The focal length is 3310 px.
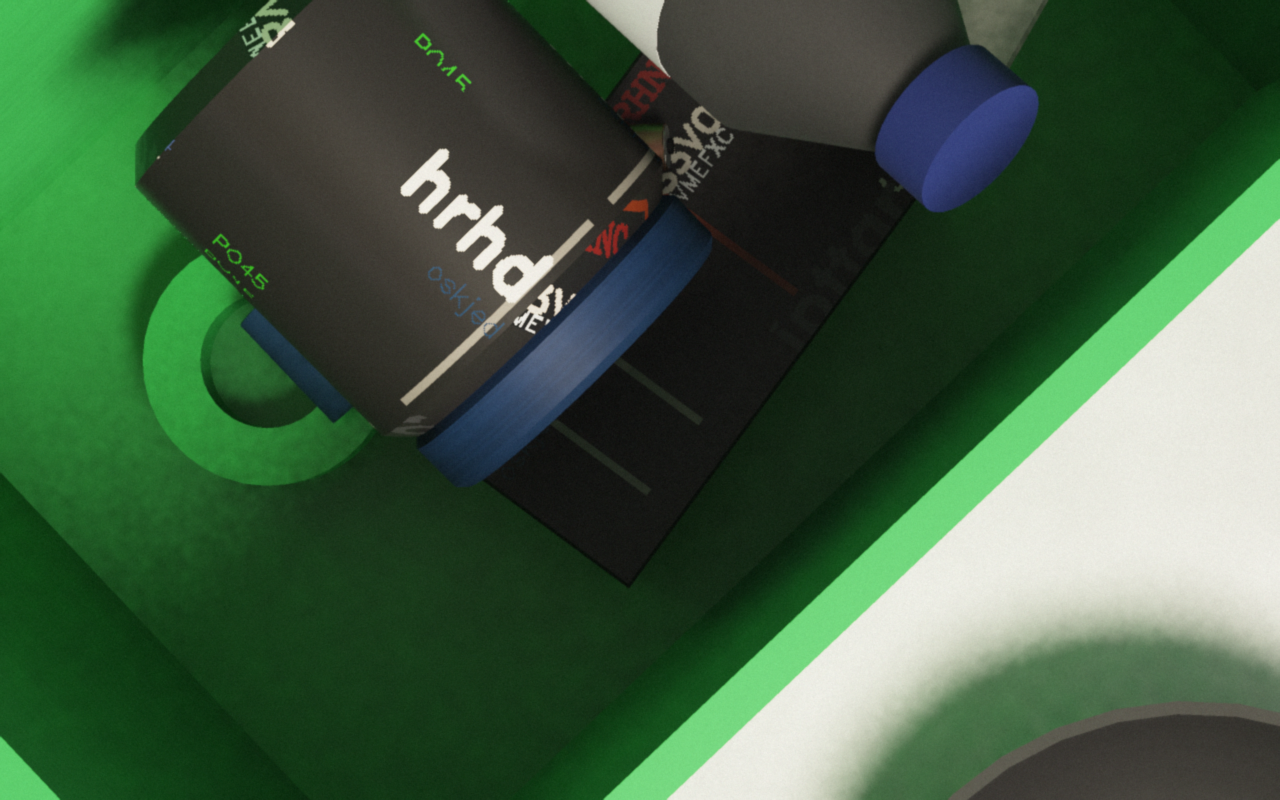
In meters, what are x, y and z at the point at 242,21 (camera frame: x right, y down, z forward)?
(-0.096, -0.092, 0.803)

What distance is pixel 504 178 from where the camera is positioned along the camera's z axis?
0.648 metres

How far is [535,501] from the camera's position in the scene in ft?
2.392

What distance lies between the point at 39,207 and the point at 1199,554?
0.294m

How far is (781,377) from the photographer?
0.729 meters

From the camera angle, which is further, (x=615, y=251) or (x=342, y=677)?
(x=342, y=677)

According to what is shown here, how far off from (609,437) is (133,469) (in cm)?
13.7

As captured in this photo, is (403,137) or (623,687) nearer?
(403,137)

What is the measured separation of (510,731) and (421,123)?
206 mm

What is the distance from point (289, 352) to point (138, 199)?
0.066m

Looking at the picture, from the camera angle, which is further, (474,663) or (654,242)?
(474,663)

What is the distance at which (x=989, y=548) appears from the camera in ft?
2.641

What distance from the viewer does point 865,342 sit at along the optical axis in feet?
2.633

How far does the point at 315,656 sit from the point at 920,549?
10.01 inches

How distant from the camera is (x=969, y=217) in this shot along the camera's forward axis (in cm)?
80.3

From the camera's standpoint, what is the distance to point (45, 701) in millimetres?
639

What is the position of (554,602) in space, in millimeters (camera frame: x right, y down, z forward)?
(-21, 49, 802)

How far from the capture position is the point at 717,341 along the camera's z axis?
72.9 cm

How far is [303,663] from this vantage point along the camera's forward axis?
802mm

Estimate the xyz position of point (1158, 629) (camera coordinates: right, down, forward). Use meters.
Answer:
(0.126, 0.056, 0.805)

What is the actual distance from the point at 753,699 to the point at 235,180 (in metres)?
0.153
